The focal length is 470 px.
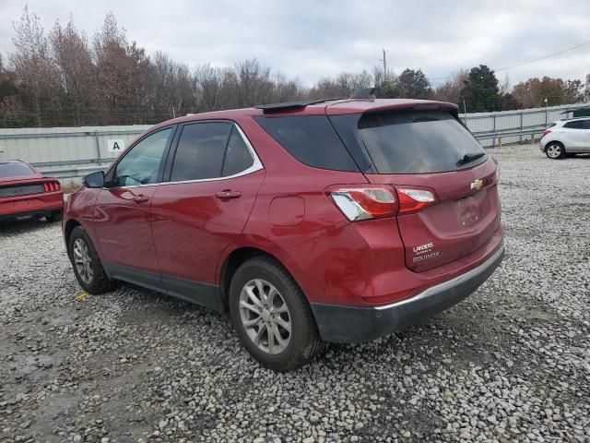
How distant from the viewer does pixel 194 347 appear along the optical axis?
3.62m

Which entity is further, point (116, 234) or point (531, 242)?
point (531, 242)

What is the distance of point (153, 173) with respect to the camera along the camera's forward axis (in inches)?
158

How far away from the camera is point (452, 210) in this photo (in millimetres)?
2895

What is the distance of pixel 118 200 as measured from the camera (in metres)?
4.28

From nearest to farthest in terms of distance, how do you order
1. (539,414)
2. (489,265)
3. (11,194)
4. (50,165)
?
(539,414) < (489,265) < (11,194) < (50,165)

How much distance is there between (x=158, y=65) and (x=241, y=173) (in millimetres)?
42447

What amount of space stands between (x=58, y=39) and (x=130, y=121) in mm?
12563

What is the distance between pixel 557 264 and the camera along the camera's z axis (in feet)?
16.6

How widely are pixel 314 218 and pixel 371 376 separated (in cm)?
116

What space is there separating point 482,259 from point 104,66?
35.0 m

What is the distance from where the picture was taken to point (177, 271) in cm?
373

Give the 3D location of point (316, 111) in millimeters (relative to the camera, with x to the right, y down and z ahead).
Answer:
(140, -711, 3016)

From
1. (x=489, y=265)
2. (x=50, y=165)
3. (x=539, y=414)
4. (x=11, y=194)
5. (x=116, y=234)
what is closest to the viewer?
(x=539, y=414)

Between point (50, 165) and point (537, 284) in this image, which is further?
point (50, 165)

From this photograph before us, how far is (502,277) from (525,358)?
66.6 inches

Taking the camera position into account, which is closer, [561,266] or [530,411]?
[530,411]

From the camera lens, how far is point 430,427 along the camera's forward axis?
2.54 meters

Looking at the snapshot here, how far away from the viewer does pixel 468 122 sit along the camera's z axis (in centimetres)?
2598

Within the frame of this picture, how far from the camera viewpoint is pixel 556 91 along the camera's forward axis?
58.1 m

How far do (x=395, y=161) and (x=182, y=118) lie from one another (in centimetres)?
205

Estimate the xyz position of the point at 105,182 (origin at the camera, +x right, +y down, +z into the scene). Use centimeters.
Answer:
(-184, -38, 454)

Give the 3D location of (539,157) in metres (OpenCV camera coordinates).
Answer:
(9.68, -2.53, 18.48)
